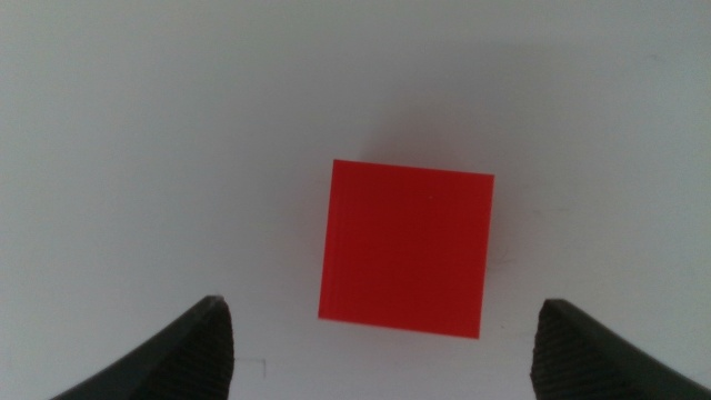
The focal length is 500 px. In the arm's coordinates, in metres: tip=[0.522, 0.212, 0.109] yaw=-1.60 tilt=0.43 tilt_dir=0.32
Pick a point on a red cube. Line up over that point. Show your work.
Red cube: at (406, 248)
Going straight down, the gripper lands at: (396, 308)
Error right in the picture ≈ 0.003 m
Error up in the picture ≈ 0.019 m
Picture right, in the arm's axes = (cos(yaw), sin(yaw)) = (cos(-1.60), sin(-1.60)) = (-0.029, -1.000)
Picture up, in the arm's axes = (-sin(yaw), cos(yaw)) = (1.000, -0.029)
Move = error right × picture right + error up × picture up = 0.003 × (-0.029, -1.000) + 0.019 × (1.000, -0.029) = (0.019, -0.004) m
Goal = tip + move = (0.522, 0.212) + (0.019, -0.004) = (0.541, 0.208) m
Length of the move = √(0.019² + (-0.004)²) = 0.019 m
Lined up before the move (within 0.02 m)? 0.019 < 0.02, so yes
